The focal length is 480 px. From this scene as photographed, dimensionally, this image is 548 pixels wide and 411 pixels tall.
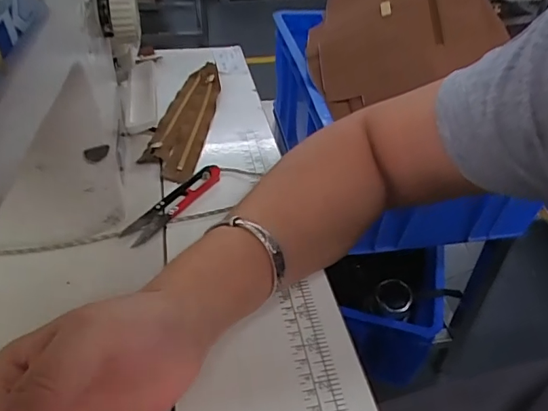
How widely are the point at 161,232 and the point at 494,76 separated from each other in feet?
0.84

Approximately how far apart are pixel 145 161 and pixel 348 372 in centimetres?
26.2

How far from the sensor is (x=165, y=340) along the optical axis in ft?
0.72

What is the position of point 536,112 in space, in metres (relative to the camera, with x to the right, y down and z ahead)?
(0.144, -0.051, 0.260)

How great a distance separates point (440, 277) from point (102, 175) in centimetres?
72.2

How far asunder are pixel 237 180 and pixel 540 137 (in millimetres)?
245

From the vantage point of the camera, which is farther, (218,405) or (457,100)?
(457,100)

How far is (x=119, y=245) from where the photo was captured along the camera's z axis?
35.9cm

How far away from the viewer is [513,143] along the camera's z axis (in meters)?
0.27

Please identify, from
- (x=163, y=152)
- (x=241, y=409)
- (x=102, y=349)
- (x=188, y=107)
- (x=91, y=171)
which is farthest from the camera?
(x=188, y=107)

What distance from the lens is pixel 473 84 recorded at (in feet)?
0.97

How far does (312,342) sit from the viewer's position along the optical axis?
302mm

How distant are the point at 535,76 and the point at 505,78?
19mm

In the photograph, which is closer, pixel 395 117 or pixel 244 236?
pixel 244 236

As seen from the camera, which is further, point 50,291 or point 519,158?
point 50,291

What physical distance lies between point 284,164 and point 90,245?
0.16 m

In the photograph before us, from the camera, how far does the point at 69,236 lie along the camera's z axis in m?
0.35

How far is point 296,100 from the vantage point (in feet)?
3.11

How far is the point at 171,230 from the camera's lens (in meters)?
0.38

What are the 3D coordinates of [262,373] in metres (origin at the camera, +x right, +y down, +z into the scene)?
(-0.007, 0.100, 0.285)

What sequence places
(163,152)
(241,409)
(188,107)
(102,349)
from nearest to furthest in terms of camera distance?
(102,349) < (241,409) < (163,152) < (188,107)

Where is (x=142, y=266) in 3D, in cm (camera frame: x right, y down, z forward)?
(-9.6, 4.4, 35.3)

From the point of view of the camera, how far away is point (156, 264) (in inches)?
13.95
